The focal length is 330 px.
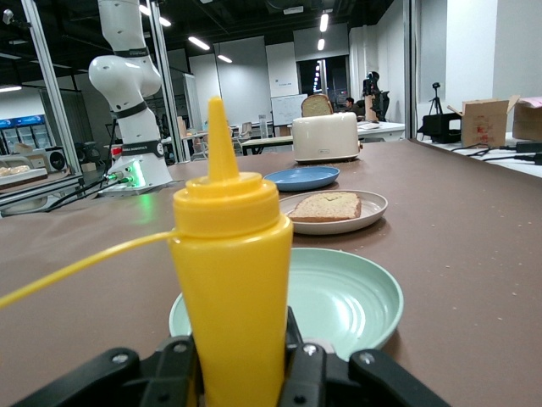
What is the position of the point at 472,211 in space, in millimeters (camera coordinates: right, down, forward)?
(317, 11, 517)

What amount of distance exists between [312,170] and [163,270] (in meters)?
0.582

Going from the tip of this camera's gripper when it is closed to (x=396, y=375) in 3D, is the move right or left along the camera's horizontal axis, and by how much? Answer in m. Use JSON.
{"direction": "right", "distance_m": 0.049}

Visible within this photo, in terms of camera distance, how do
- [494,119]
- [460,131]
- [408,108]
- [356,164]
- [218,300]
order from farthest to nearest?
1. [408,108]
2. [460,131]
3. [494,119]
4. [356,164]
5. [218,300]

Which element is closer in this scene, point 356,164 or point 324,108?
point 356,164

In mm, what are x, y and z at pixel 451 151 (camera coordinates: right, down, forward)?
(602, -180, 1097)

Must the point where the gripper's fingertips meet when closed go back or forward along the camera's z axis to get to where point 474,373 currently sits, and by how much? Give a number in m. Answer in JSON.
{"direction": "forward", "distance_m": 0.051}

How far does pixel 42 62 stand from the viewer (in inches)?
63.51

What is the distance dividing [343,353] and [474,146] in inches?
47.87

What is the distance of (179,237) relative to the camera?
0.099 meters

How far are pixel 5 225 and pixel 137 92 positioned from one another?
49.1 centimetres

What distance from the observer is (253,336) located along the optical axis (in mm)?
105

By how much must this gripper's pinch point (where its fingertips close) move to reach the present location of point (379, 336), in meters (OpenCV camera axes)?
(0.089, 0.037, 0.076)

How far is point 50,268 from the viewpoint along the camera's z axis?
18.72 inches

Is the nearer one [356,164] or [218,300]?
[218,300]

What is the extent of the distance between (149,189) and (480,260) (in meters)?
0.925

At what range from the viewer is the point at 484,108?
114.1 centimetres

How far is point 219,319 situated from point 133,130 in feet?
3.352

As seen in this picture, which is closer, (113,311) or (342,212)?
(113,311)

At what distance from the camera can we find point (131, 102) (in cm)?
96.7

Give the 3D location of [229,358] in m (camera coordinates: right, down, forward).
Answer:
(-0.014, 0.050, 0.107)

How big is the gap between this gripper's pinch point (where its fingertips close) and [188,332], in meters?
0.123

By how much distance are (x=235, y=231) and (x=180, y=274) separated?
0.024 metres

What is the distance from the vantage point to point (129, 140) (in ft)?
3.307

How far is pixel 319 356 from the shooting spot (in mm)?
113

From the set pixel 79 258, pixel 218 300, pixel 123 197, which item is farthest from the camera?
pixel 123 197

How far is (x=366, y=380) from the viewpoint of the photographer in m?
0.101
